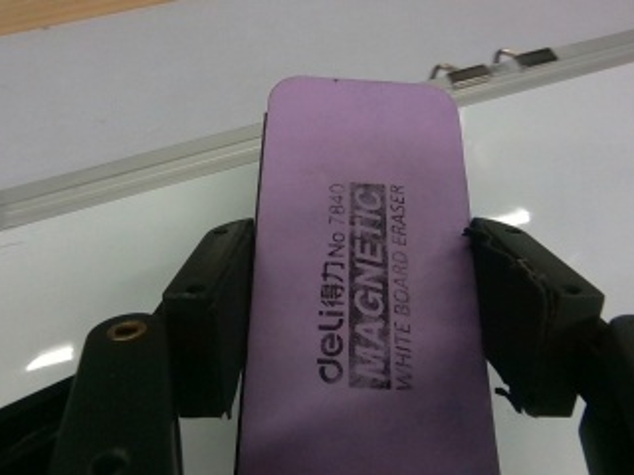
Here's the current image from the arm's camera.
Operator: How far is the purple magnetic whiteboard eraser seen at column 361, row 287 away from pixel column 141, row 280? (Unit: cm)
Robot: 9.5 centimetres or so.
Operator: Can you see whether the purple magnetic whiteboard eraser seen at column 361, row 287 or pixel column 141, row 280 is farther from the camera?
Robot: Pixel column 141, row 280 is farther.
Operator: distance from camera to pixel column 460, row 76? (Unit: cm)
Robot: Maybe 18.6 centimetres.
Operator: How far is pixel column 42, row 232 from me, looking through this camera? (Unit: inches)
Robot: Maybe 6.2 inches.
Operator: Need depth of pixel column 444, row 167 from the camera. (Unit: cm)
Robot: Maybe 9.6 centimetres.
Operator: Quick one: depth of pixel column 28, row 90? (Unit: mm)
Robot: Roughly 204 millimetres from the viewpoint.
